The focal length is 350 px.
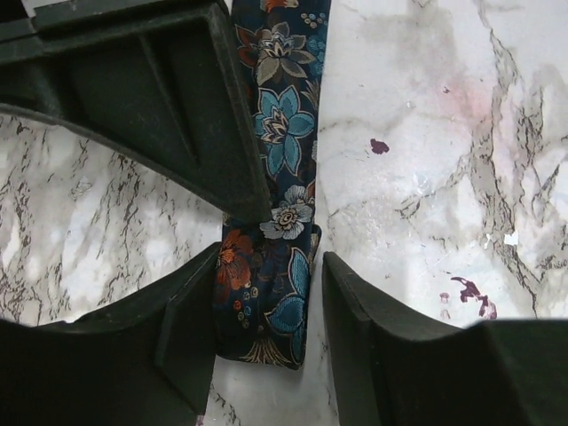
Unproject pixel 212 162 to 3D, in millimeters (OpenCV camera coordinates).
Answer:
(-28, -21, 132)

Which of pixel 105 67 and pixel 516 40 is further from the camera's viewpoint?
pixel 516 40

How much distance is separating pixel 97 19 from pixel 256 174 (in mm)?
68

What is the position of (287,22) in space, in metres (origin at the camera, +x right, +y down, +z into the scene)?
(0.000, -0.091, 0.162)

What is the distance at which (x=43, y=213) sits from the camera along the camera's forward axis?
155 mm

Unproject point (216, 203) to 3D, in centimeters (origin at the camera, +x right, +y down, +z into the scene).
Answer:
(-2.8, -0.5, 13.7)

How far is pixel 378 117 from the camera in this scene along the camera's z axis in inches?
6.84

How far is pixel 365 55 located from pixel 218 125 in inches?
3.94

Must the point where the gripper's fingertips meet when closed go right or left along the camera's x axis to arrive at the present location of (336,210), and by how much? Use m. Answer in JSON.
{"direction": "right", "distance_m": 0.030}

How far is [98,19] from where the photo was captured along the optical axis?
0.309 feet

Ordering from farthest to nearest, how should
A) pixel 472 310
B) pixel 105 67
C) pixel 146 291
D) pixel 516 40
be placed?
pixel 516 40 → pixel 472 310 → pixel 105 67 → pixel 146 291

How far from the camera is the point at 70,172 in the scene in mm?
160

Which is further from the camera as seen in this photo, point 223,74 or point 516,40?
point 516,40

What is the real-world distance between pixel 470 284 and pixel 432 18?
143 millimetres

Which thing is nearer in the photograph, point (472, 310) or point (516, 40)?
point (472, 310)

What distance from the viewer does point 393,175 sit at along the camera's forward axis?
6.60 inches

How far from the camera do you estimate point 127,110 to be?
122 millimetres

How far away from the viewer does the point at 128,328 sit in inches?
2.55

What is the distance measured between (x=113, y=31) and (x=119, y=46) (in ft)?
0.037

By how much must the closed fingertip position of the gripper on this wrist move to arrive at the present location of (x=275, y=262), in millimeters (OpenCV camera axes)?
(2, -2, -19)

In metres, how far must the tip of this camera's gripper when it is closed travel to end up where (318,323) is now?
0.034

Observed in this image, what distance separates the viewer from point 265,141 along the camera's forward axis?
14.7cm

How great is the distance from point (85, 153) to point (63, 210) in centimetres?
2.9

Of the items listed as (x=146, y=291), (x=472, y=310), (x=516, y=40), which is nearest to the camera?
(x=146, y=291)

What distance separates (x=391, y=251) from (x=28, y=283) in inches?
6.32

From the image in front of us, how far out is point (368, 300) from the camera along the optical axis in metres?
0.088

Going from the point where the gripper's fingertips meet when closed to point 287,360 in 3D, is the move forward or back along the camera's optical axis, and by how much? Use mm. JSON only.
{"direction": "back", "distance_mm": 26}
